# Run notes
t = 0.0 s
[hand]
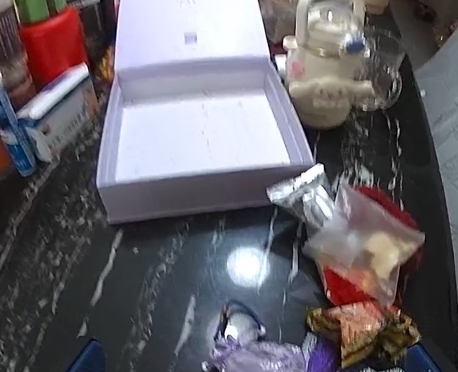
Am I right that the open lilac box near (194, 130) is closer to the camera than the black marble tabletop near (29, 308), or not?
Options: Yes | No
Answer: No
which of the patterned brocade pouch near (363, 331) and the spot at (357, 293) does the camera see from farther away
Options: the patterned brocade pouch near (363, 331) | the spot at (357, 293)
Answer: the spot at (357, 293)
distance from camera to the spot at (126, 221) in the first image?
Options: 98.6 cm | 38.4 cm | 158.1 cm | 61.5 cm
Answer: 38.4 cm
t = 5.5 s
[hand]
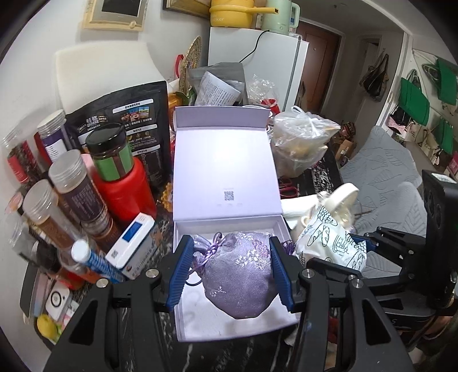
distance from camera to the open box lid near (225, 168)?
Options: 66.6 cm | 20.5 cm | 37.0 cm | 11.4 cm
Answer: 37.0 cm
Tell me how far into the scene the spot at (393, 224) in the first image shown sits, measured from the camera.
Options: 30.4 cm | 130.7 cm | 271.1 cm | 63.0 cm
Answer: 30.4 cm
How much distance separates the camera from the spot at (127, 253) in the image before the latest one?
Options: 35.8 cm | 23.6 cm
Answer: 35.8 cm
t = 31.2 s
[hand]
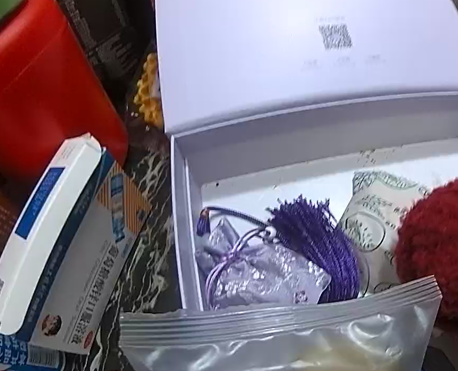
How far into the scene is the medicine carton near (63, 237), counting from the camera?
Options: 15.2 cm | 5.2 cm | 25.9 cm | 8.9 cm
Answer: 15.2 cm
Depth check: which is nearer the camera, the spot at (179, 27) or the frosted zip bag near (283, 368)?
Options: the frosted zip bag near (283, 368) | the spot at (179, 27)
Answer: the frosted zip bag near (283, 368)
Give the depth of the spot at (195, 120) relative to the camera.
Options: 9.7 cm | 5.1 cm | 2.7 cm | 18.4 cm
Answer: 18.4 cm
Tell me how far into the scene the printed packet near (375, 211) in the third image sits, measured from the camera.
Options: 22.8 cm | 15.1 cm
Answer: 15.1 cm
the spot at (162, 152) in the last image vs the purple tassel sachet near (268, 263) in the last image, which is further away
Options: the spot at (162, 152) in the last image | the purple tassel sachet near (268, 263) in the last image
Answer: the spot at (162, 152) in the last image
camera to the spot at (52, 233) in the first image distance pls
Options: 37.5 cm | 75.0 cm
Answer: 37.5 cm
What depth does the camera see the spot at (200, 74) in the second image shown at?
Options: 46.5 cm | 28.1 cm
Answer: 46.5 cm
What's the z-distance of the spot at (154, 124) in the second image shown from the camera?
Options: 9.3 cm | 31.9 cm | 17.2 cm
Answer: 31.9 cm
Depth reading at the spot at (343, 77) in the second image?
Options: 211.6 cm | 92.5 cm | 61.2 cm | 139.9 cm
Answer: 211.6 cm
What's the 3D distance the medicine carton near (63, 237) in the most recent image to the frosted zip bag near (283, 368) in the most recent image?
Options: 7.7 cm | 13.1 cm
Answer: 13.1 cm
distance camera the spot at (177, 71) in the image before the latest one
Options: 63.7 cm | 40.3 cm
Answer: 63.7 cm
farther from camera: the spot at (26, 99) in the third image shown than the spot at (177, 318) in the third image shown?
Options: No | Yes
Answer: Yes
